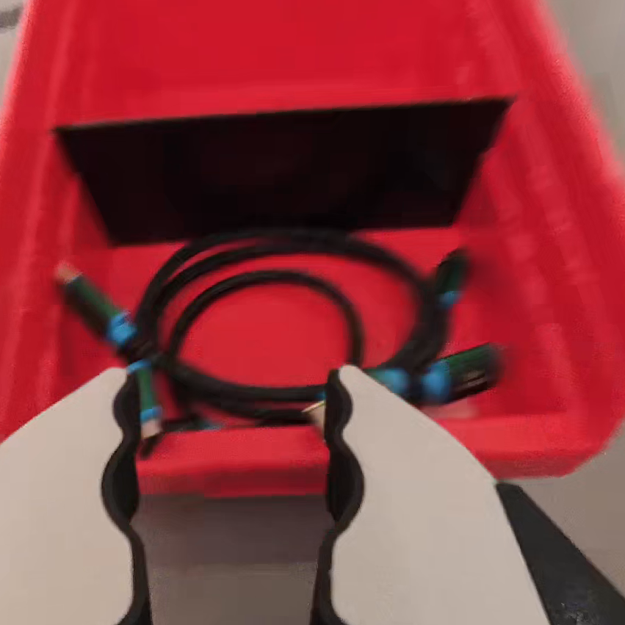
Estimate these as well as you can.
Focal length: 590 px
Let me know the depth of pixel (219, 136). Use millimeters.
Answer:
Roughly 273 millimeters.
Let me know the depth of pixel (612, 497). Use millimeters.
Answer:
Roughly 255 millimeters.
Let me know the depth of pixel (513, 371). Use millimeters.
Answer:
Roughly 260 millimeters.
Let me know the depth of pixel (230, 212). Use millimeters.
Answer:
Roughly 312 millimeters.
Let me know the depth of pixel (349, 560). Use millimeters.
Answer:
Roughly 75 millimeters.
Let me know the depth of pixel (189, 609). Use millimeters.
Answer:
Roughly 215 millimeters.
